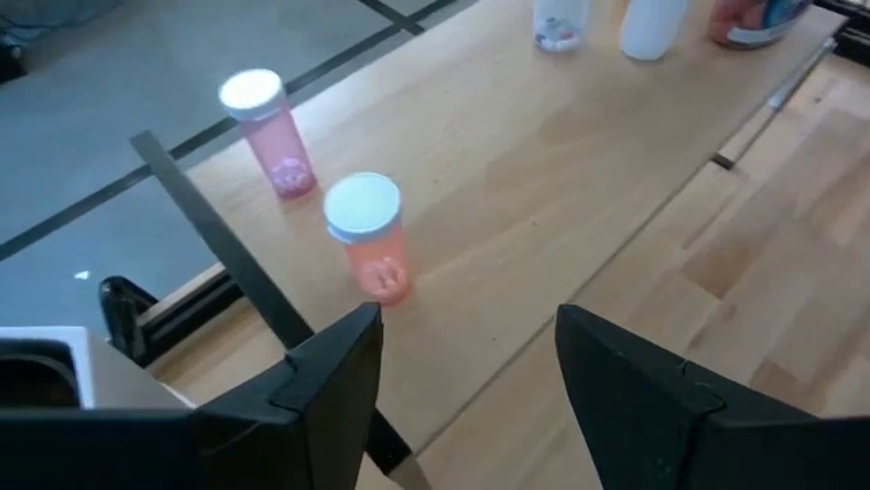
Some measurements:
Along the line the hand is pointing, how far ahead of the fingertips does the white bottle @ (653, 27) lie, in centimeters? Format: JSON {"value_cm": 19.5}
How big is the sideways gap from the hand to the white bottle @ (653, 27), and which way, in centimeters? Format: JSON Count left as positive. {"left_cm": -11.8}
